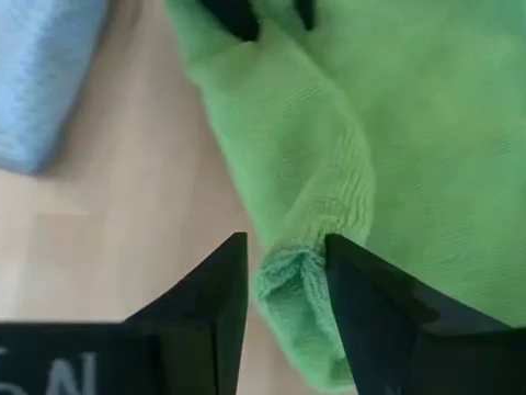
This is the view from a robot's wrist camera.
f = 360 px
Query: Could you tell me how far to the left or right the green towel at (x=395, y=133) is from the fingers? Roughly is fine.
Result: 6cm to the right
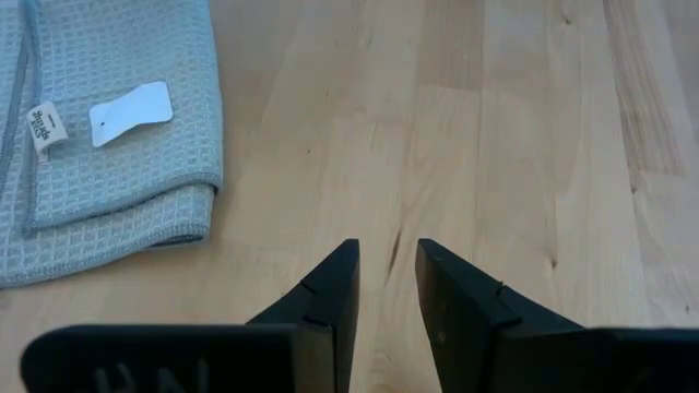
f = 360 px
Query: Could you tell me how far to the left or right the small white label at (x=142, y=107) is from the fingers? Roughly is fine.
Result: 15cm to the left
